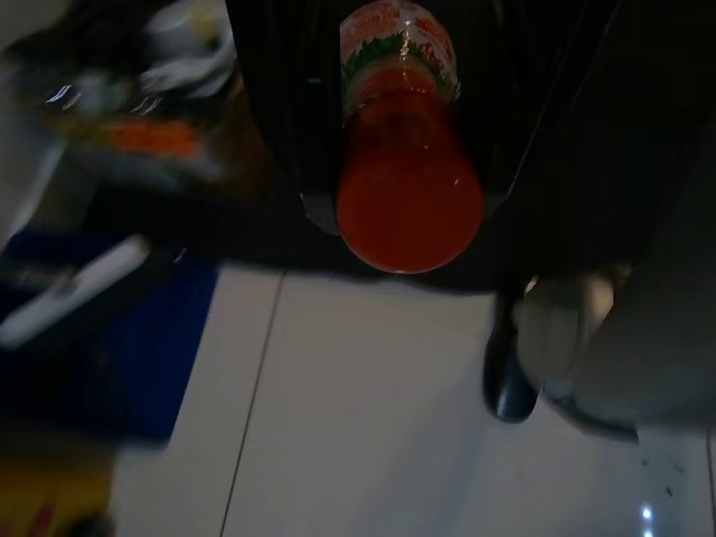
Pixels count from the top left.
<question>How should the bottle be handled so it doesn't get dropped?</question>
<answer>Grip it firmly and lower it gently.</answer>
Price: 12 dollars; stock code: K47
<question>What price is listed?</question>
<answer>The listed price is 12 dollars.</answer>
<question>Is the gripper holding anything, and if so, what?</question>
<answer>Yes, it appears to be holding a red bottle with a white, green and red label between its jaws.</answer>
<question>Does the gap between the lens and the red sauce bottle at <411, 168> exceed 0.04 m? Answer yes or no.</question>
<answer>Yes</answer>
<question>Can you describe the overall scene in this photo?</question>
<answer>This is a dim view looking down past a dark gripper towards a pale tiled surface with a visible seam. A red item with a patterned label is near the top centre, and blurry items, including something dark blue, are on the left. On the right there is a large grey shape and a dark handle-like object.</answer>
